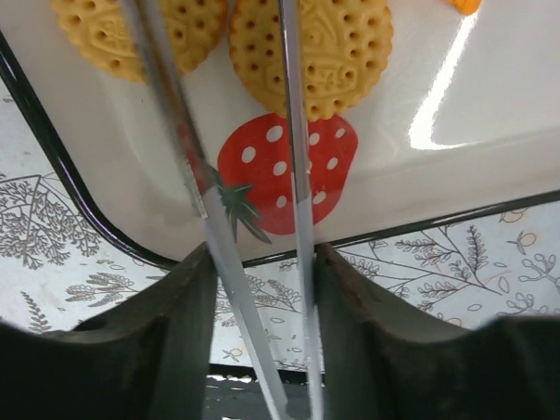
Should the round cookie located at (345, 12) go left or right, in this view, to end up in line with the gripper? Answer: Left.
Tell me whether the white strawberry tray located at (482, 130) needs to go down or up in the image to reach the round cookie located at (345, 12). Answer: Up.
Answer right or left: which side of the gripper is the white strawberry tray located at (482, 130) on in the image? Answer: Right.
